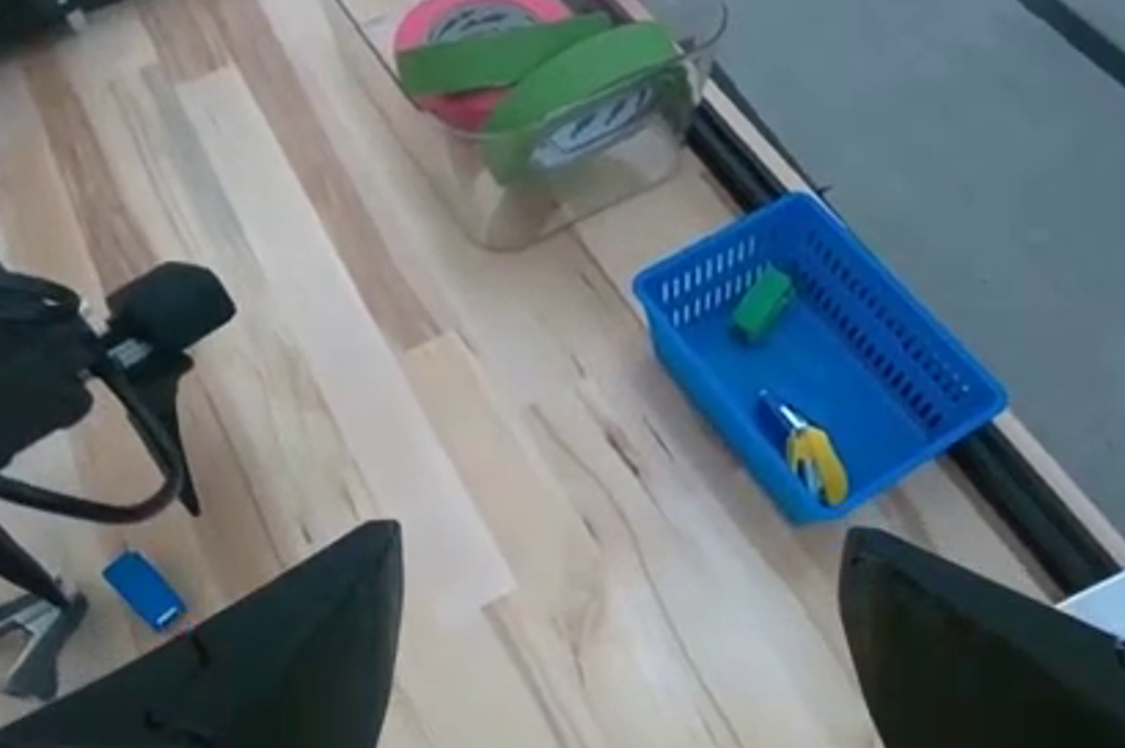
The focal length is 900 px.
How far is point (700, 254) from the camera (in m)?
0.457
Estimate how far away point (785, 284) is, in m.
0.475
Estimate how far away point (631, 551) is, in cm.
44.1
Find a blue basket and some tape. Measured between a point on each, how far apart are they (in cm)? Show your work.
Blue basket: at (865, 364), depth ≈ 47.9 cm
Tape: at (529, 144), depth ≈ 47.0 cm
Offset across the image ≈ 21.4 cm
Depth offset = 47.9 − 47.0 = 0.9 cm
Total distance = √(offset across the image² + depth offset²) = √(21.4² + 0.9²) = 21.4 cm
